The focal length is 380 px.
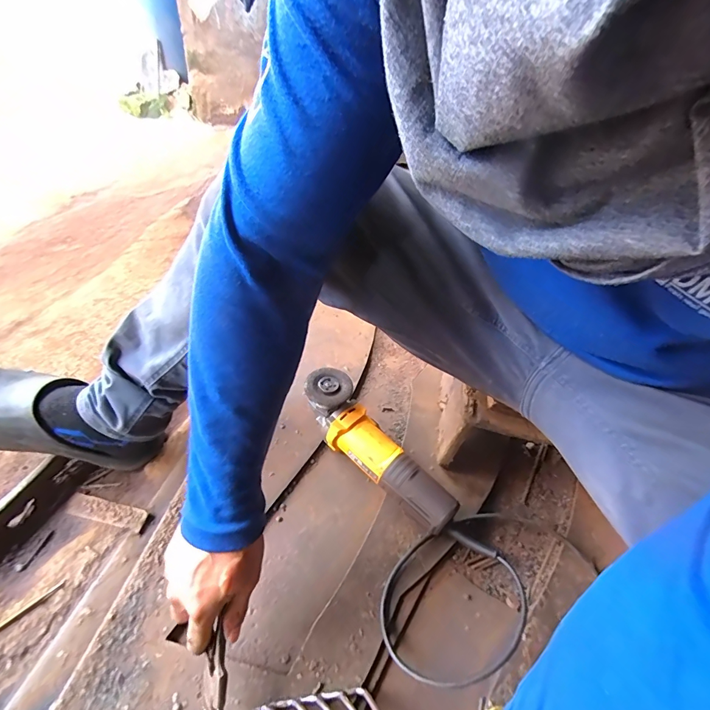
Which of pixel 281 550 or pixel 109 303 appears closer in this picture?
pixel 281 550

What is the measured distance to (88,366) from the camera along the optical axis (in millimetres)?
694

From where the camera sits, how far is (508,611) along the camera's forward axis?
19.12 inches

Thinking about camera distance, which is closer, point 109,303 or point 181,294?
point 181,294

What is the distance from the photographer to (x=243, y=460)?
339mm

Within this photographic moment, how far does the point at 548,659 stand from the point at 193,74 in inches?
106.12

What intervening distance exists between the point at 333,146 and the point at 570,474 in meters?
0.618

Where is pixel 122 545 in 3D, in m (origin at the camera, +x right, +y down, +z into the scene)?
(-0.287, 0.236, 0.475)

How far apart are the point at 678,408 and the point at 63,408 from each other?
0.638 metres

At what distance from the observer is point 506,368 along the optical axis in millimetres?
386

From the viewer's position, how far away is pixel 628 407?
12.10 inches

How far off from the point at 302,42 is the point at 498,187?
145 millimetres

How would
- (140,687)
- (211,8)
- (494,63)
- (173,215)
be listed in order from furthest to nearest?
(211,8), (173,215), (140,687), (494,63)

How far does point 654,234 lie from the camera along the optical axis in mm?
153

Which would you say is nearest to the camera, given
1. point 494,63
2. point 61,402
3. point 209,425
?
point 494,63

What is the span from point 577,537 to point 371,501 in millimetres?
299

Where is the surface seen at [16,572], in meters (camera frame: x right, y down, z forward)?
(-0.399, 0.257, 0.454)

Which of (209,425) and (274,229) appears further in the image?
(209,425)

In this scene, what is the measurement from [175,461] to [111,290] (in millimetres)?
492

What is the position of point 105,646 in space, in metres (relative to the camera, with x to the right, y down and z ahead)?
(-0.252, 0.293, 0.387)

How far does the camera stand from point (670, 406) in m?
0.289

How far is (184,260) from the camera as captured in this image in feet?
1.438

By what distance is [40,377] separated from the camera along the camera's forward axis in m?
0.512
